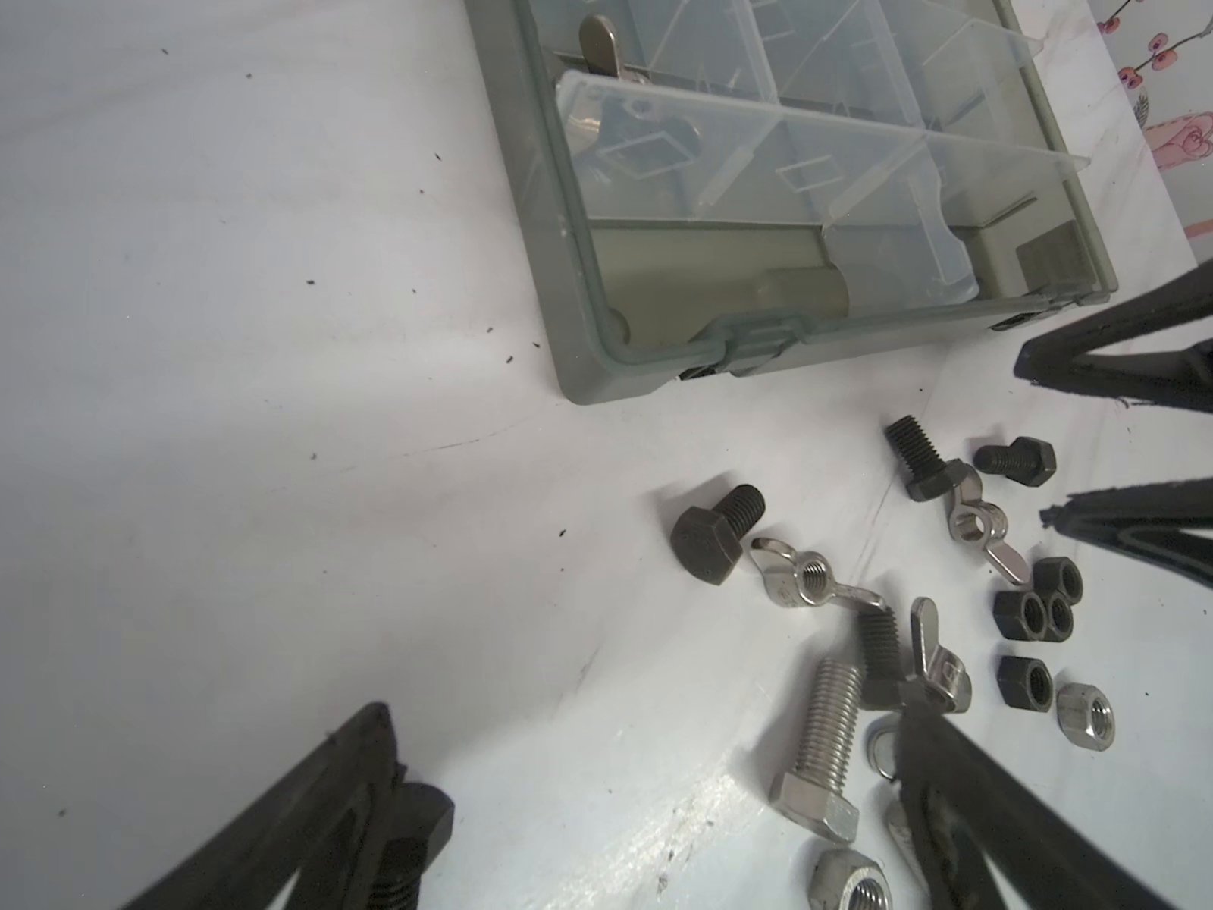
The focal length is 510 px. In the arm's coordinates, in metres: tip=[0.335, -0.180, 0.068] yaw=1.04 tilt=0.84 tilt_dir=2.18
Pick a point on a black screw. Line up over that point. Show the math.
Black screw: at (935, 475)
Where the gripper would land: (551, 687)
Error right in the picture ≈ 0.160 m
Error up in the picture ≈ 0.069 m
Picture right, in the arm's axes = (cos(yaw), sin(yaw)) = (cos(1.04), sin(1.04)) = (0.506, 0.862)
Picture up, in the arm's axes = (-sin(yaw), cos(yaw)) = (-0.862, 0.506)
Move = error right × picture right + error up × picture up = 0.160 × (0.506, 0.862) + 0.069 × (-0.862, 0.506) = (0.021, 0.173) m
Target = tip + move = (0.335, -0.180) + (0.021, 0.173) = (0.356, -0.007) m
Distance to move = √(0.021² + 0.173²) = 0.174 m
Lined up before moving (within 0.02 m)? 0.174 ≥ 0.02, so no
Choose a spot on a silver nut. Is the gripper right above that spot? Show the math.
Silver nut: at (1082, 706)
Where the gripper would land: (551, 687)
Error right in the picture ≈ 0.252 m
Error up in the picture ≈ -0.024 m
Picture right, in the arm's axes = (cos(yaw), sin(yaw)) = (cos(1.04), sin(1.04)) = (0.506, 0.862)
Picture up, in the arm's axes = (-sin(yaw), cos(yaw)) = (-0.862, 0.506)
Move = error right × picture right + error up × picture up = 0.252 × (0.506, 0.862) + (-0.024) × (-0.862, 0.506) = (0.148, 0.205) m
Target = tip + move = (0.335, -0.180) + (0.148, 0.205) = (0.483, 0.025) m
Distance to move = √(0.148² + 0.205²) = 0.253 m
Lined up (within 0.02 m)? 0.253 ≥ 0.02, so no
